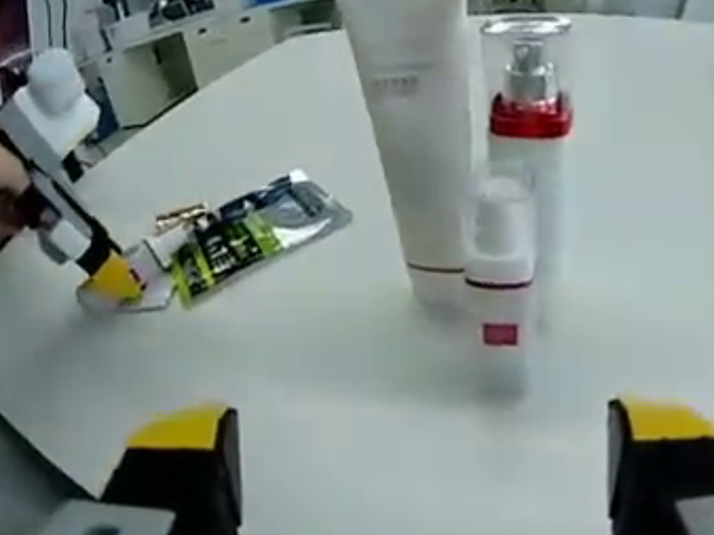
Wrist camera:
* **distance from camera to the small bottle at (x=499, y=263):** 166 mm
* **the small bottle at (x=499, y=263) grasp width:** 27 mm
